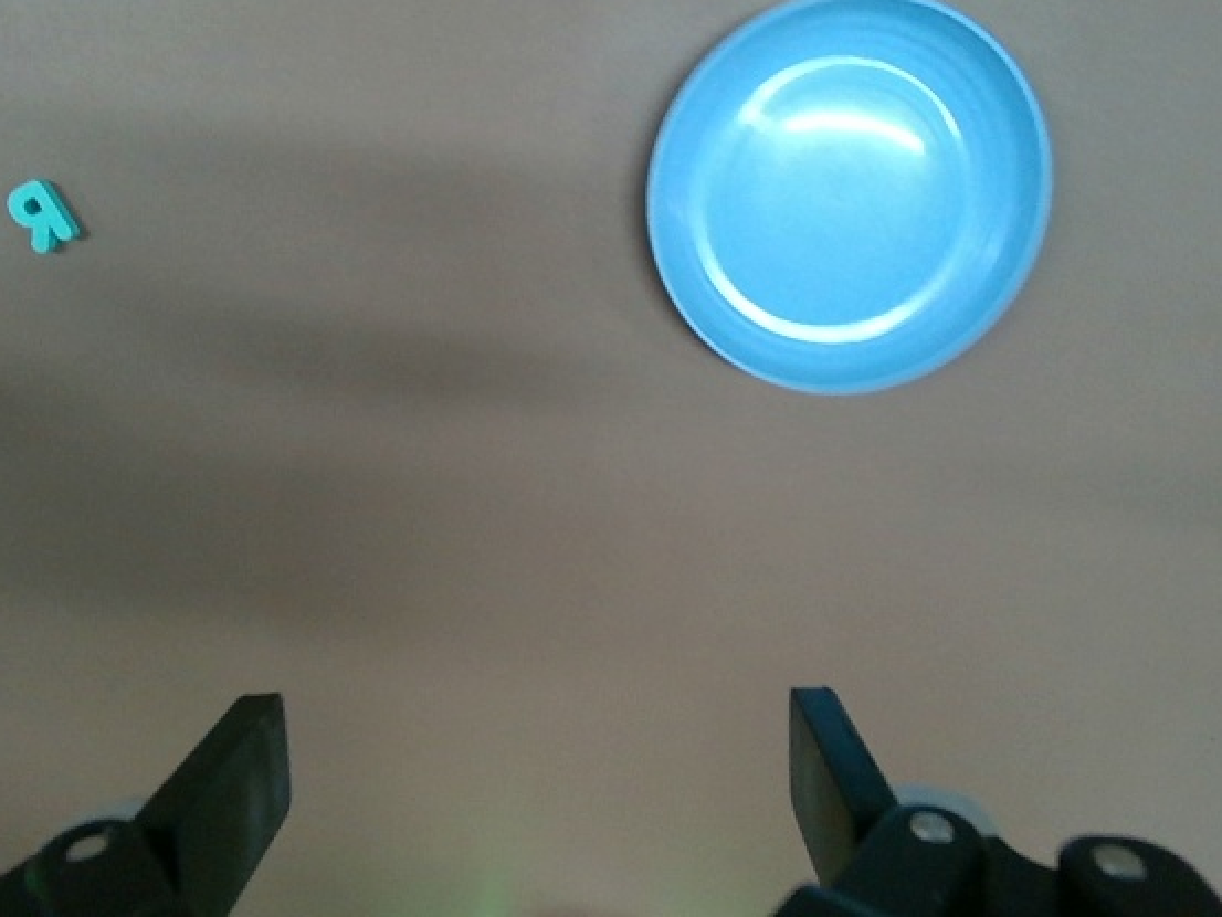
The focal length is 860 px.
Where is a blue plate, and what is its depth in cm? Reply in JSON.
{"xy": [849, 182], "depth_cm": 44.0}
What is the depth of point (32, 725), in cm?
57.7
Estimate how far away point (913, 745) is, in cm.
55.2
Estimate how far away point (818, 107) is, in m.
0.429
